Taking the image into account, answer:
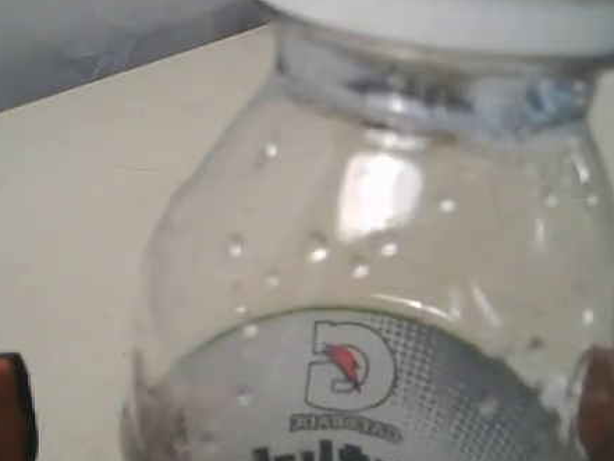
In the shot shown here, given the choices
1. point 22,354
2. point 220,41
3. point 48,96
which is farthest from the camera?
point 220,41

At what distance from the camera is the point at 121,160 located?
501 mm

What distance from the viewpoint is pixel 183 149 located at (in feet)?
1.726

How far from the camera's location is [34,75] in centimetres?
60.6

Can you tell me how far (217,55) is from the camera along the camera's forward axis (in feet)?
2.406

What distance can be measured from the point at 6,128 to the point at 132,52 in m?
0.200

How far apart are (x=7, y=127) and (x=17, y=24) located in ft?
0.335

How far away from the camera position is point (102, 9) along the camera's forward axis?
2.109 ft

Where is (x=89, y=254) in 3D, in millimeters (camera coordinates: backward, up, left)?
(-394, -14, 125)

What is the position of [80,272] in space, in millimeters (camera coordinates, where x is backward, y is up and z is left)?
(-377, -23, 125)

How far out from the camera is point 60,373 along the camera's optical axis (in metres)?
0.309

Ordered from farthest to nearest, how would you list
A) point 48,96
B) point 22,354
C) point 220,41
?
1. point 220,41
2. point 48,96
3. point 22,354

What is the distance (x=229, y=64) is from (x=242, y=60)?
23 millimetres

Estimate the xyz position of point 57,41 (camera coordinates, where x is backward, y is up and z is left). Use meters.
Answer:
(-0.614, 0.170, 0.223)

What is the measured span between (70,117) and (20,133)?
0.046m

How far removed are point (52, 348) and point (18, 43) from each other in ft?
1.174

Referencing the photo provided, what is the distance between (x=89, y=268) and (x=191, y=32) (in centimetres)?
44.2

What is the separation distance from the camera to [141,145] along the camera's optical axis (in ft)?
1.721

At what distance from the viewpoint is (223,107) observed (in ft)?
1.989

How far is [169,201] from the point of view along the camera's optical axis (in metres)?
0.451

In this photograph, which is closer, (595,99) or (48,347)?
(48,347)

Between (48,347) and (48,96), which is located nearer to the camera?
(48,347)

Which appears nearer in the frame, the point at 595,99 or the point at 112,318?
the point at 112,318
